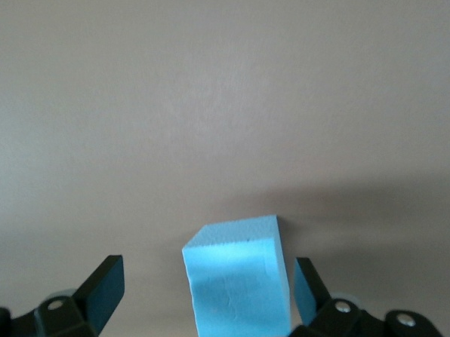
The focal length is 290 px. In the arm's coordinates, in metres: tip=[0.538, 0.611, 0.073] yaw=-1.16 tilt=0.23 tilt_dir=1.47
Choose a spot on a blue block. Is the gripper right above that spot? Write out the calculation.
Blue block: pixel (236, 280)
Spot straight below the gripper: (213, 260)
Gap right in the picture: about 0.013 m
Gap up in the picture: about -0.012 m
Picture right, in the arm's axes = (cos(yaw), sin(yaw)) = (cos(-1.16), sin(-1.16)) = (0.399, -0.917)
Picture up, in the arm's axes = (-sin(yaw), cos(yaw)) = (0.917, 0.399)
Move = gap right * picture right + gap up * picture up = 0.013 * (0.399, -0.917) + (-0.012) * (0.917, 0.399) = (-0.006, -0.017) m
New position = tip + move = (0.538, 0.611) + (-0.006, -0.017) = (0.532, 0.594) m
Distance to move = sqrt((-0.006)^2 + (-0.017)^2) = 0.018 m
Lined up (within 0.02 m)? 0.018 < 0.02, so yes
